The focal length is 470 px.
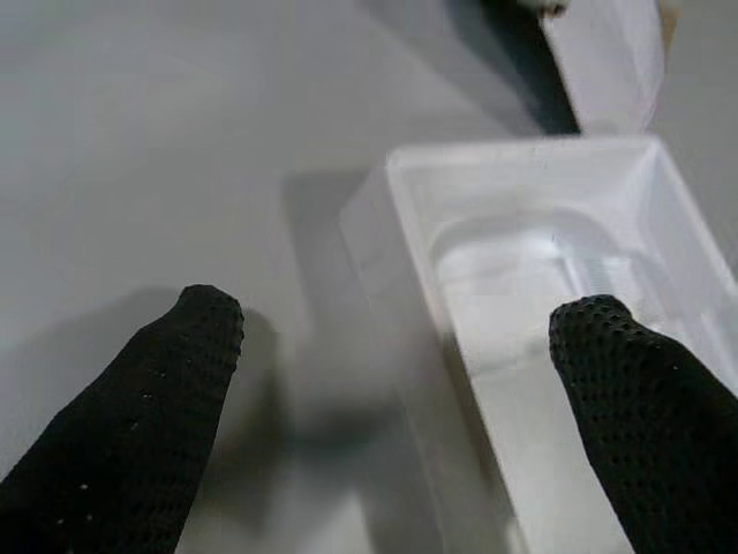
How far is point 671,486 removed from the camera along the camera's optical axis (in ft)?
0.21

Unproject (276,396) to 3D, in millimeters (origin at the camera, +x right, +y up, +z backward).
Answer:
(-22, -30, -108)

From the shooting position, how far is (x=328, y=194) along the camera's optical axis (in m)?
0.13

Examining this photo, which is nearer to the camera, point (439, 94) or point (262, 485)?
point (262, 485)

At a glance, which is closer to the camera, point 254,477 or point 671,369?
point 671,369

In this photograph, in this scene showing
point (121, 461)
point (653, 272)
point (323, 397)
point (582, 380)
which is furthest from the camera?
point (653, 272)

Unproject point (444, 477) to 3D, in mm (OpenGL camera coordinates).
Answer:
(17, -47, -105)

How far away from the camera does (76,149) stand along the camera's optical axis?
0.11 metres

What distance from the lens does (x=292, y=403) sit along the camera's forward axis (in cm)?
10.9

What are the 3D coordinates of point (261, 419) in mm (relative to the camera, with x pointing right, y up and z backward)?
(-24, -34, -105)

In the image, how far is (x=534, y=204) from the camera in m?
0.14

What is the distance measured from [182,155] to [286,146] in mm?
28

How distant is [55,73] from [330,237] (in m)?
0.08

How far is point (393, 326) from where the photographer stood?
0.11 metres

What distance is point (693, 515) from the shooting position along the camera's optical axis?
6.1cm

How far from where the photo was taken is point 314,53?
0.484 feet

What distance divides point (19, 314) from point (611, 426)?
115mm

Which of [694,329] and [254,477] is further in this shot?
[694,329]

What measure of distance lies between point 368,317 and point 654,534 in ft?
0.24

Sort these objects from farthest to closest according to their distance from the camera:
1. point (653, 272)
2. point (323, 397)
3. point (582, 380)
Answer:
point (653, 272) > point (323, 397) > point (582, 380)

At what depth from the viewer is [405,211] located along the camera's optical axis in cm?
10.2

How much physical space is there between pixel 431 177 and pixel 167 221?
6.5cm
